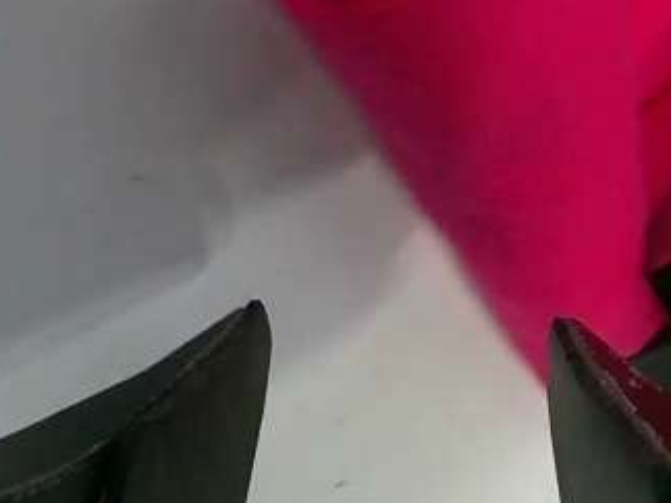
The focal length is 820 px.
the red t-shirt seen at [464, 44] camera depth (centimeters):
13.3
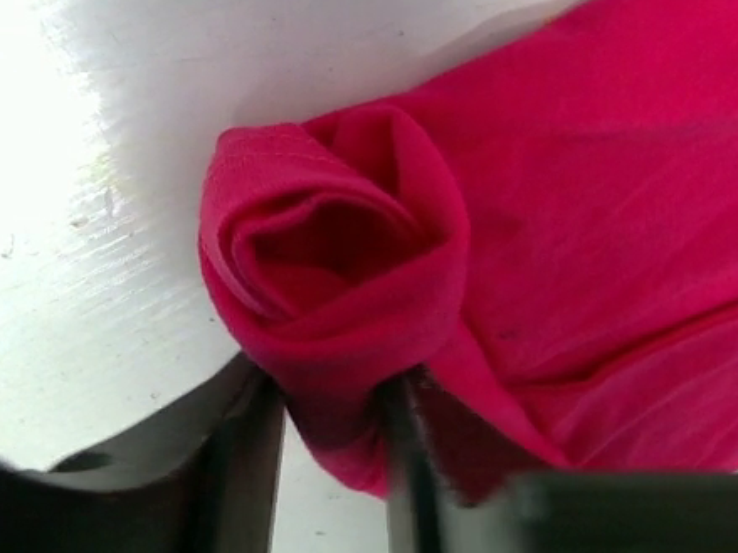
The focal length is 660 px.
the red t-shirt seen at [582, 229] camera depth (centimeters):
15.7
